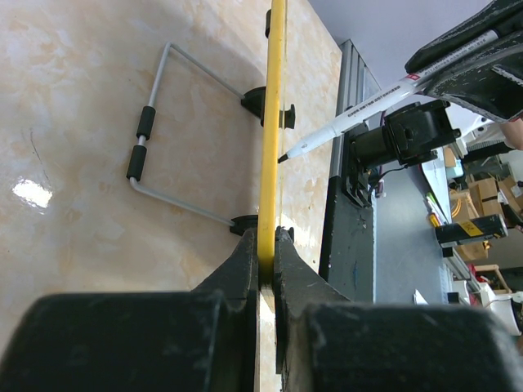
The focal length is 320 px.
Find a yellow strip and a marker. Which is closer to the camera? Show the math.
Yellow strip: at (471, 229), depth ~ 74.9 cm
Marker: at (413, 83), depth ~ 16.2 cm
Comparison: 16.2 < 74.9
Answer: marker
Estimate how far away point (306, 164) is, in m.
0.436
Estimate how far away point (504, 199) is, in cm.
362.6
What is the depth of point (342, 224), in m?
0.466
